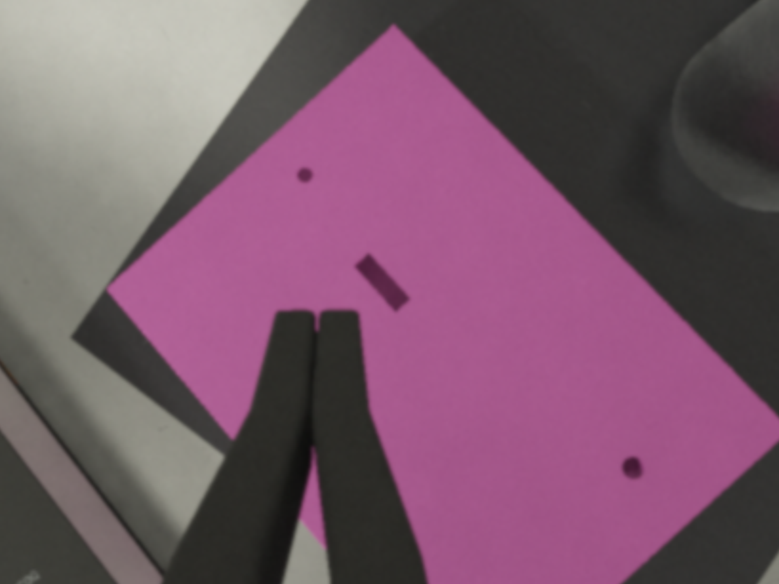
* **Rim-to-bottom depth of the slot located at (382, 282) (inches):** 0.4 inches
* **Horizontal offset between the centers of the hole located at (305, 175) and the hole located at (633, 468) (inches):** 5.6 inches
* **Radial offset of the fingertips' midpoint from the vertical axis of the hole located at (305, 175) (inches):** 2.1 inches
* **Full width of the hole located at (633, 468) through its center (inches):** 0.3 inches
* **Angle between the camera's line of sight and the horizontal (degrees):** 88 degrees
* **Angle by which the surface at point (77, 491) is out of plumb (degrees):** 0 degrees
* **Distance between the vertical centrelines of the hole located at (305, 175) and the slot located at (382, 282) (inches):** 1.8 inches
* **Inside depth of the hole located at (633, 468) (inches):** 0.3 inches
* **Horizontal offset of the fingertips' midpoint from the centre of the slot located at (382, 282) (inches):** 0.8 inches
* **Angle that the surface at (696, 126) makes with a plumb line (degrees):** 0 degrees
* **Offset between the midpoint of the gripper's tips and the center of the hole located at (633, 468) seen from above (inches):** 4.0 inches
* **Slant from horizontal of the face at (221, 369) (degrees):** 0 degrees
